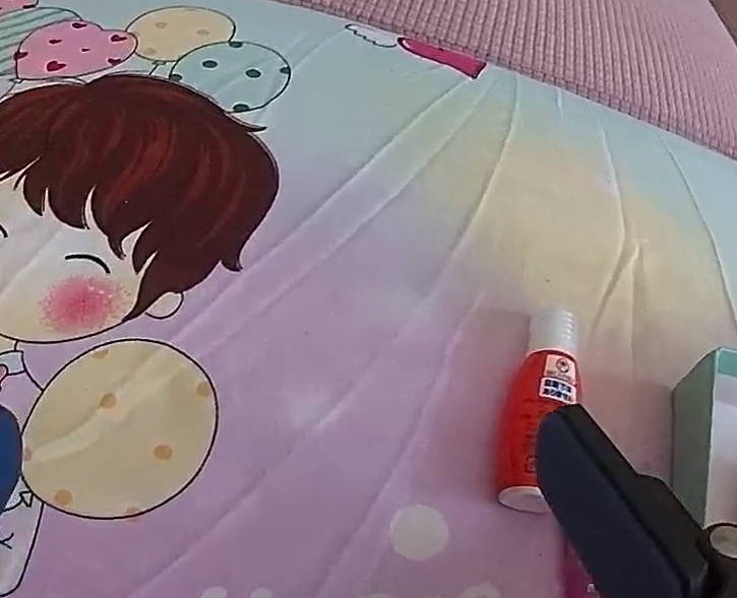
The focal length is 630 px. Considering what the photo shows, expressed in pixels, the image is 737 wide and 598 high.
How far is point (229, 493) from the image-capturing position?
180 millimetres

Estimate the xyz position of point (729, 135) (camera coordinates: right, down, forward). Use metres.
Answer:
(0.267, -0.109, 0.389)

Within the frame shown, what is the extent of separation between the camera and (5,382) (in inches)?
7.21

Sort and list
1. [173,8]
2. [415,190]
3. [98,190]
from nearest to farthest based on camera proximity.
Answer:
1. [98,190]
2. [415,190]
3. [173,8]

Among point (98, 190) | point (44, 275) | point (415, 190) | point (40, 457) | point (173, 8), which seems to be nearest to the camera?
point (40, 457)

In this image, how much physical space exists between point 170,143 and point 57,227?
6.3cm

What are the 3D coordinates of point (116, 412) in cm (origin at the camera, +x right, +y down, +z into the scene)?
(-8.0, 3.8, 18.7)

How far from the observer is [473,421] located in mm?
209

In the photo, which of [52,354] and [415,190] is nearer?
[52,354]

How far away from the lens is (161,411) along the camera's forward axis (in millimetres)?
190

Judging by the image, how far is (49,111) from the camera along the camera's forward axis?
0.810ft

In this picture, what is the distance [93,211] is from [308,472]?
12.7 cm

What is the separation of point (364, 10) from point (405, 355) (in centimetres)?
25.5

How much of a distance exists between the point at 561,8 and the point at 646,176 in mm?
187

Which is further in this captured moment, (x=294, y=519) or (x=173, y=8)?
(x=173, y=8)

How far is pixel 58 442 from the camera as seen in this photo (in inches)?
6.96

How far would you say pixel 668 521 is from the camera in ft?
0.26

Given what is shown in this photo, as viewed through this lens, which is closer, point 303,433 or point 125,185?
point 303,433

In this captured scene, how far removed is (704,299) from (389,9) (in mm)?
262

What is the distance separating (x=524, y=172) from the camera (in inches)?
11.13

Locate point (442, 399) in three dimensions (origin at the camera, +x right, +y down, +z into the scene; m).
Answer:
(0.026, 0.034, 0.212)

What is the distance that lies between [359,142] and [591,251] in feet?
0.37

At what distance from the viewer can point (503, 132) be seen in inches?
11.74
